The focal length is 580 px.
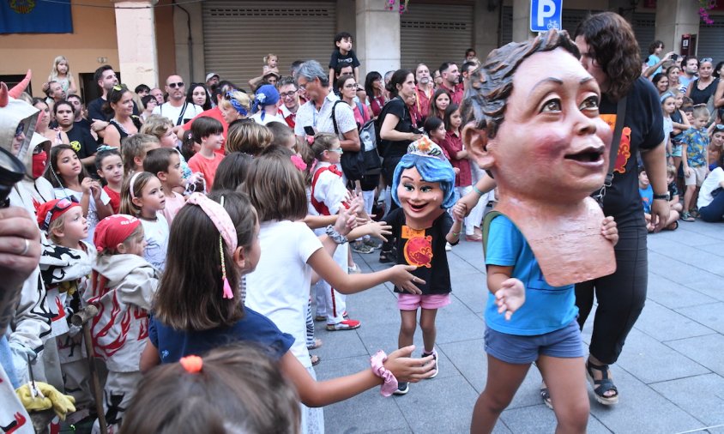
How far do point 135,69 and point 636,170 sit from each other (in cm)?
974

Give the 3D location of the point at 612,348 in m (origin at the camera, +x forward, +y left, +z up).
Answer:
(3.13, -1.36, -0.71)

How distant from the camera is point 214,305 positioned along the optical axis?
6.01 feet

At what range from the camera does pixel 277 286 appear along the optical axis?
2.48m

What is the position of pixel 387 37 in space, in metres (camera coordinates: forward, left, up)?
(11.78, -0.52, 3.67)

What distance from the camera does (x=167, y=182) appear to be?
13.9 ft

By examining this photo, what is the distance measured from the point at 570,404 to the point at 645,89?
1.63 meters

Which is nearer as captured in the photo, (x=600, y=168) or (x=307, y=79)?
(x=600, y=168)

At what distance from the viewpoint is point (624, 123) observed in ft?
9.45

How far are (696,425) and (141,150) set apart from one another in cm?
414

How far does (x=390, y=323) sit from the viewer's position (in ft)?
15.2

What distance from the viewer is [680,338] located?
4.16m

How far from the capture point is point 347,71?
301 inches

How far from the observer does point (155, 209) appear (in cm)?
376

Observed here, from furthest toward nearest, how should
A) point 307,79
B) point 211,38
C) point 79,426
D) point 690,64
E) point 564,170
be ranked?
point 211,38
point 690,64
point 307,79
point 79,426
point 564,170

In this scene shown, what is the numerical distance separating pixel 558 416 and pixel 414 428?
40.1 inches

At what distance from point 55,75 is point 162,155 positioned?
19.2 feet

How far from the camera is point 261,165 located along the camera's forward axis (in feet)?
8.99

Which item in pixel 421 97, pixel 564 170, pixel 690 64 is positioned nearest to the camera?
pixel 564 170

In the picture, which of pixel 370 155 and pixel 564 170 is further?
pixel 370 155

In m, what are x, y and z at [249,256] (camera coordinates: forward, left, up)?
(2.04, 0.40, -0.14)

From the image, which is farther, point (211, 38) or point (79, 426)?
point (211, 38)

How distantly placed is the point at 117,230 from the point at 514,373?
6.94ft
